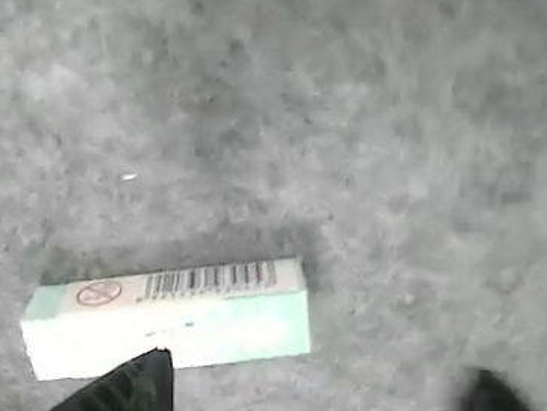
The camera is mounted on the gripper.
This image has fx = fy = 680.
Q: Is the eraser located at (168,314) less than 93 millimetres from the camera?
A: no
Q: Depth reading at the surface at (268,81)?
A: around 139 millimetres
Q: Need depth of the surface at (444,135) from the camera.
A: around 146 millimetres
Q: Estimate the distance from the camera to the surface at (249,364).
A: around 161 millimetres
